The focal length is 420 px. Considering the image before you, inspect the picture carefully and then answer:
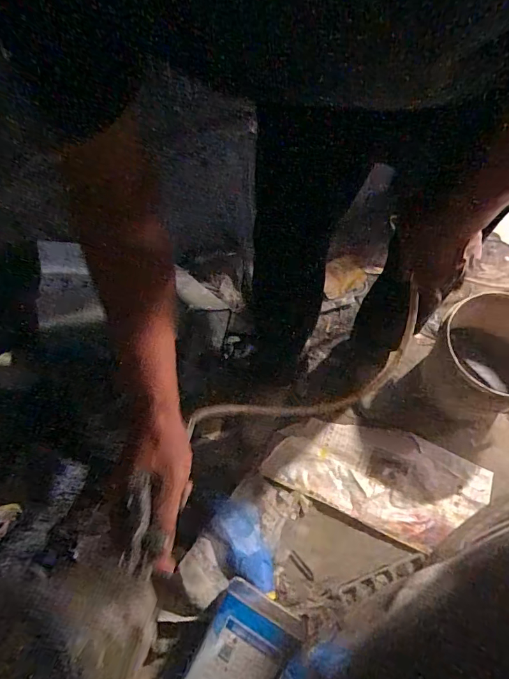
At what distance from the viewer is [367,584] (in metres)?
0.949

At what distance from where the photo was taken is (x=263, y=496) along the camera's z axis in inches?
40.32

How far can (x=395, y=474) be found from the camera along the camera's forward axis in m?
1.051

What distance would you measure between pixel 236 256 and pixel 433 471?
2.476ft

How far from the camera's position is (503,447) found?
105.3 centimetres

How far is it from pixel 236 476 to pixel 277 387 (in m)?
0.263

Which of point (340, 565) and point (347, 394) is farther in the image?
point (347, 394)

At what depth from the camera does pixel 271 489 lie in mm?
1036

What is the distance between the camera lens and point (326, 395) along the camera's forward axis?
3.840 ft

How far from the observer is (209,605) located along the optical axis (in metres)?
0.904

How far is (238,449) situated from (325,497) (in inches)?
9.57

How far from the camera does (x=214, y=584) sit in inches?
36.15

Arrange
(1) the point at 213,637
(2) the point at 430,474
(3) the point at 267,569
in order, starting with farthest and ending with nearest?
(2) the point at 430,474 → (3) the point at 267,569 → (1) the point at 213,637

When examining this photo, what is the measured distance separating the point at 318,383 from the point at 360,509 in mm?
343

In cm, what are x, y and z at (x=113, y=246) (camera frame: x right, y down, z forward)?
(-13.4, -8.9, 40.3)

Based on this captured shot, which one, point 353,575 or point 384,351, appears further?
point 384,351

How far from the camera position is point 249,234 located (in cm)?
117.8

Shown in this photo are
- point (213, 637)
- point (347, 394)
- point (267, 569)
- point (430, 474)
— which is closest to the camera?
point (213, 637)

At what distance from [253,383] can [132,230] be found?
0.775 meters

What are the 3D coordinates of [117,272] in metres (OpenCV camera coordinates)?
(-0.132, -0.064, 0.407)

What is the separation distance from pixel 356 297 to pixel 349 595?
2.558ft

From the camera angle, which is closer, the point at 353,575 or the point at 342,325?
the point at 353,575

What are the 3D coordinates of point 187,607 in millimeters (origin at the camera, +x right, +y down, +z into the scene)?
(-140, 558, 879)
